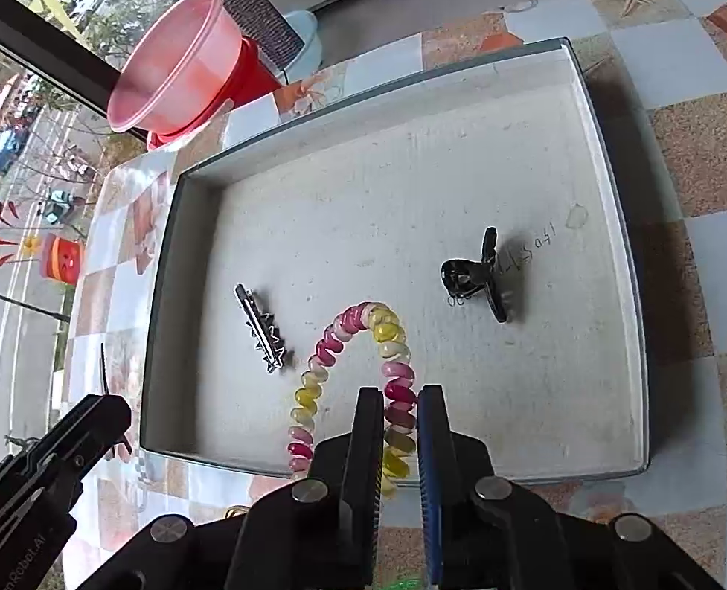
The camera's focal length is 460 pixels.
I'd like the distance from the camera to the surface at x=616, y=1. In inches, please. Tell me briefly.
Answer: Its depth is about 8.8in.
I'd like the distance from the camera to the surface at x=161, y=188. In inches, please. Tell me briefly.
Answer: Its depth is about 15.7in.
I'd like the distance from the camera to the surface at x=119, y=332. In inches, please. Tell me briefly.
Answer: Its depth is about 14.4in.
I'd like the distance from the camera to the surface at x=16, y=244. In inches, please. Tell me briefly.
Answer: Its depth is about 30.7in.
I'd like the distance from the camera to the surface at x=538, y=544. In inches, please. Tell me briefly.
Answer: Its depth is about 2.3in.
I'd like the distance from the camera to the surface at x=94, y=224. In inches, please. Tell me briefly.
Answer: Its depth is about 17.8in.
